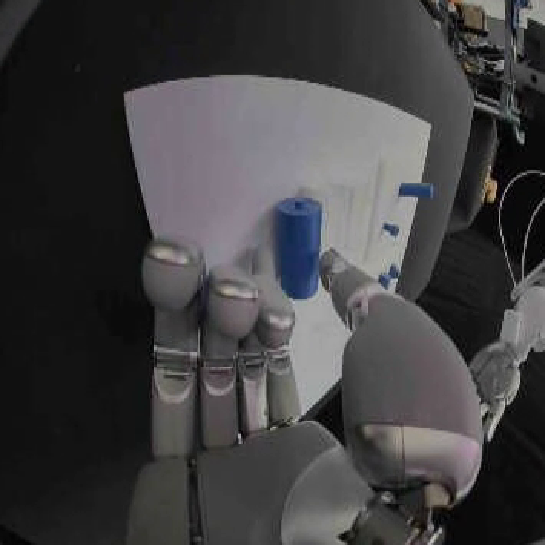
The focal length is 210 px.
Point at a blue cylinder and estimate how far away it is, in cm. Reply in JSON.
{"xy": [298, 220], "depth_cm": 12.4}
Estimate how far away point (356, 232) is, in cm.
21.9
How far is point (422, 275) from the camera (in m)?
0.604
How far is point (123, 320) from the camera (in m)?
0.101
